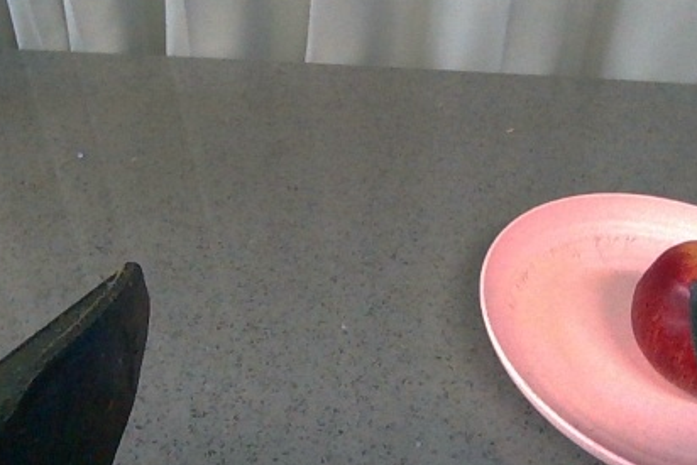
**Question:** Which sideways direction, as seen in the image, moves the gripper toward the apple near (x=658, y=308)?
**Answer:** right

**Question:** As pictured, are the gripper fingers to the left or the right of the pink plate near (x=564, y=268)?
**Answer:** left

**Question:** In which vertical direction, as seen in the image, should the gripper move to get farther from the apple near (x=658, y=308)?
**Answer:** up

